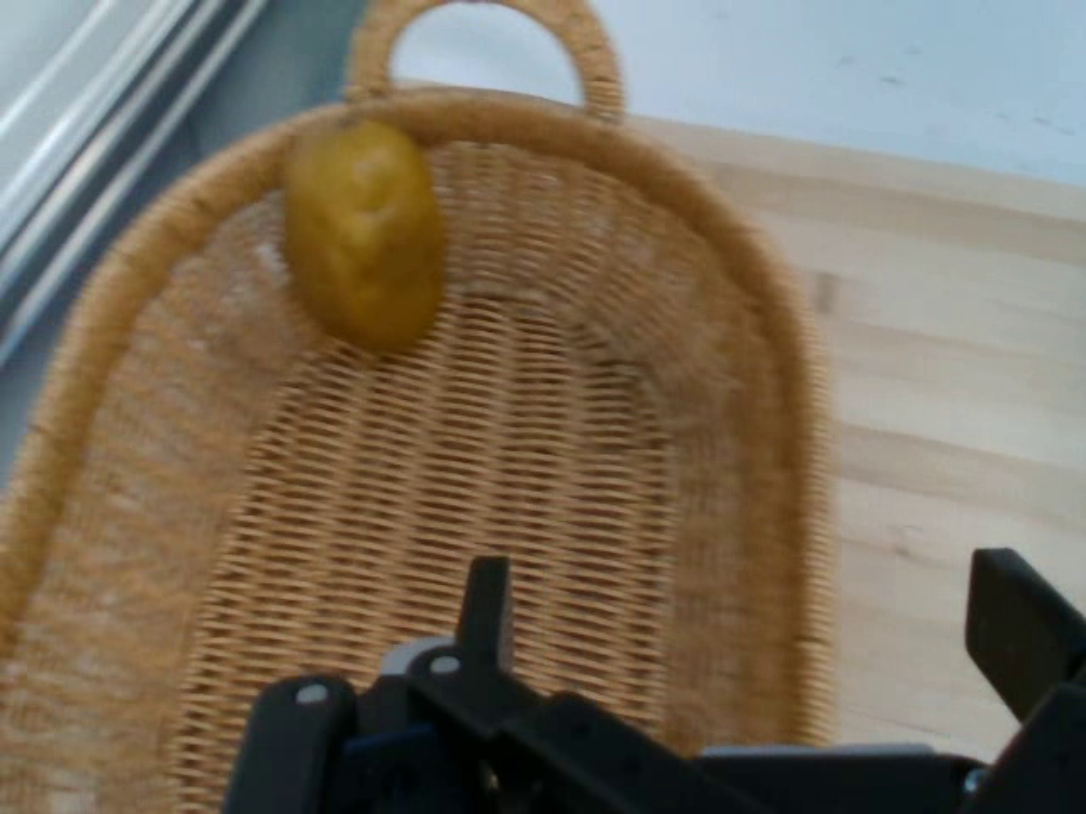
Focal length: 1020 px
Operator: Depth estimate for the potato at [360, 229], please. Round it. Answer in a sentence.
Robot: The distance from the camera to the potato at [360, 229] comes out to 0.37 meters.
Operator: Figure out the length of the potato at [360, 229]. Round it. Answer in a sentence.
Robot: Lengthwise, the potato at [360, 229] comes in at around 0.09 meters.
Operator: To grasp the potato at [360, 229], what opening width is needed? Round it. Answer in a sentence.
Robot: To fit around the potato at [360, 229], the fingers should spread 0.06 meters.
